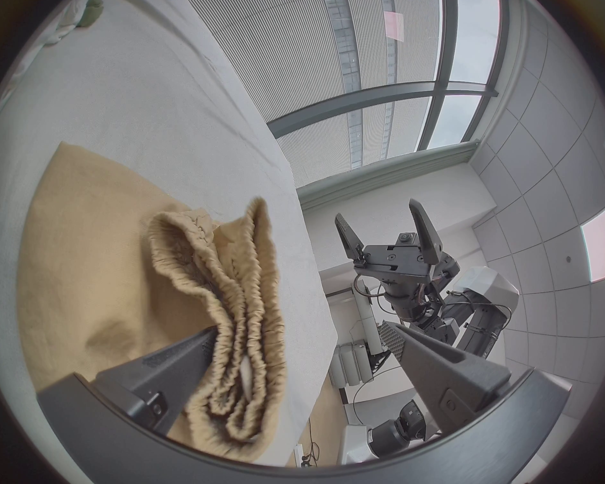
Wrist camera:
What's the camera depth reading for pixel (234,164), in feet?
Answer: Approximately 1.1 feet.
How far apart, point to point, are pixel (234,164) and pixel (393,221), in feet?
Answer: Approximately 6.3 feet.
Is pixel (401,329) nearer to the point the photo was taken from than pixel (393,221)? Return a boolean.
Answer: True
